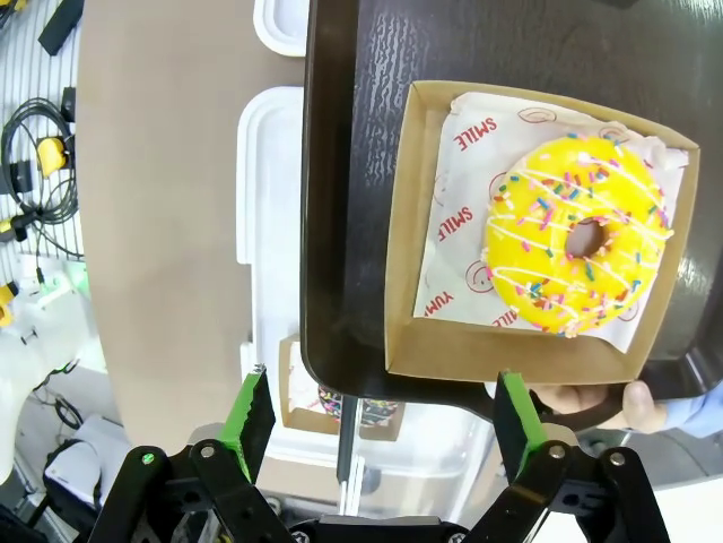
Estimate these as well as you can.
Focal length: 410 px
How much distance separates the camera from the surface at (293, 79)?
a: 16.0 cm b: 36.7 cm c: 55.6 cm d: 24.2 cm
Answer: b
Distance between the surface at (430, 500) and the surface at (590, 312) please
a: 50.8 cm b: 17.3 cm c: 87.0 cm d: 29.6 cm
Answer: a
What's nearer the camera in this picture, the surface at (430, 500) or the surface at (188, 131)?
a: the surface at (188, 131) b: the surface at (430, 500)
Answer: a
Taking the surface at (590, 312) as the reference, how far behind it is the surface at (349, 300) in depth?
a: 9.0 cm b: 5.9 cm
Answer: b
From where the camera sits, does the surface at (339, 403) lie nearer than the surface at (36, 239)?
a: Yes b: No
Answer: a
